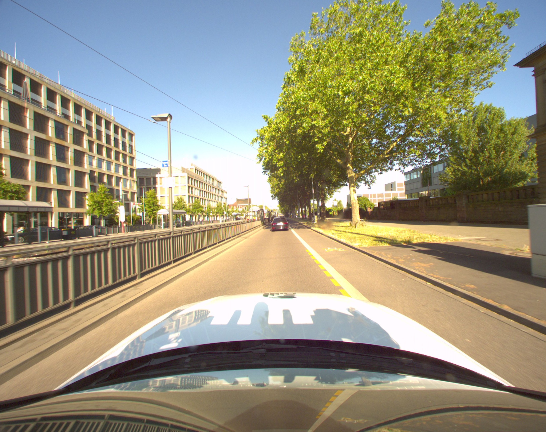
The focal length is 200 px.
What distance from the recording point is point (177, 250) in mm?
6379

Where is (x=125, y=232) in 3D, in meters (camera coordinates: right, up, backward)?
(-17.49, -2.03, -23.58)

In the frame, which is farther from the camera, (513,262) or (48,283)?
(513,262)

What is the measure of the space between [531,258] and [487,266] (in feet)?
2.87

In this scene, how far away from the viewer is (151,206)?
150 ft

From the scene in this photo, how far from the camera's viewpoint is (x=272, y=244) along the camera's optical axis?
1115 centimetres

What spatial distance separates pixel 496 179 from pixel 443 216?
1423cm

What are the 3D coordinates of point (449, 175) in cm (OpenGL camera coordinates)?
(2468, 552, -2922)

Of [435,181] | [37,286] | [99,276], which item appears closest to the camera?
[37,286]

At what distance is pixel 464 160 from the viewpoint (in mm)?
29689

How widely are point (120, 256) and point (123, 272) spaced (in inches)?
12.9

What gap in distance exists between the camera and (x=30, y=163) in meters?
29.8

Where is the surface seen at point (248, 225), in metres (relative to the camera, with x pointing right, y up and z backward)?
(-2.75, -1.05, -19.52)

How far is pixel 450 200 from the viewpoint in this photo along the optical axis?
18194mm

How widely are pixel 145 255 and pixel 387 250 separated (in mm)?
7938

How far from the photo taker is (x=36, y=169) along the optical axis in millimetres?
30737

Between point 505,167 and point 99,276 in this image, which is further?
point 505,167

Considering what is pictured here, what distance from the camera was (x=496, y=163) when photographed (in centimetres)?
2507

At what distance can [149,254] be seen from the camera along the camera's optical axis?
5054 millimetres

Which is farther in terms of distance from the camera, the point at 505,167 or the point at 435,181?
the point at 435,181

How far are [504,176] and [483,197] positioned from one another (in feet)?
53.3

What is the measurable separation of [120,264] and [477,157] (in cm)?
3905

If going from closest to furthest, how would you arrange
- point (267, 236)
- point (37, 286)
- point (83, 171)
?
point (37, 286)
point (267, 236)
point (83, 171)
